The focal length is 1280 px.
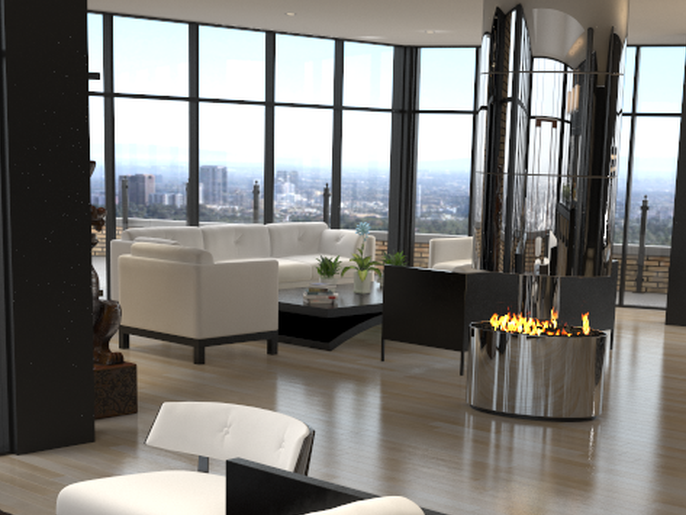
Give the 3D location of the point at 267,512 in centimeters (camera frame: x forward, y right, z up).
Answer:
(346, -21, -70)

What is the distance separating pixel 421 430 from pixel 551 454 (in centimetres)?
88

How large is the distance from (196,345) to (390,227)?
5.49 meters

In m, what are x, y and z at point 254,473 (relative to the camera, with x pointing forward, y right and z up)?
(3.49, -0.24, -0.59)

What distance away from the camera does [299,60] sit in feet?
44.3

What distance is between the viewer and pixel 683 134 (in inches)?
485

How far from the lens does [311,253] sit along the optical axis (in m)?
13.3

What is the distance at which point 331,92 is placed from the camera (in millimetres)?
13862

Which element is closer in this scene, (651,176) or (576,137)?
(576,137)

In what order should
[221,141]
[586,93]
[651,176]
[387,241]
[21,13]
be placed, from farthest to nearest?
[387,241] > [651,176] > [221,141] > [586,93] > [21,13]

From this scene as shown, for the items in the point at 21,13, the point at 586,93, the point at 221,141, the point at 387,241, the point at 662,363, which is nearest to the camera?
the point at 21,13

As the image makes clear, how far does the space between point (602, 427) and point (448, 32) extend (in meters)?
6.11

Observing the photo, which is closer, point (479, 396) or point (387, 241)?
point (479, 396)

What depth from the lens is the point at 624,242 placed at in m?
13.8

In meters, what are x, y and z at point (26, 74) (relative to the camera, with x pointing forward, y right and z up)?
(6.55, -1.57, 0.90)

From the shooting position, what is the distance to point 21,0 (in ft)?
21.4

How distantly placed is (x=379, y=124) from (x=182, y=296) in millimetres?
5354

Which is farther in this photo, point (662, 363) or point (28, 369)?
point (662, 363)

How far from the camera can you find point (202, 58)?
1258cm

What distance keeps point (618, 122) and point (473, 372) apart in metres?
1.75

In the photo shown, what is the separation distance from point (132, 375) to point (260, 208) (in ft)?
18.6

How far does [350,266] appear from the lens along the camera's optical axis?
1159cm

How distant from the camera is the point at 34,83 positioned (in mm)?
6586
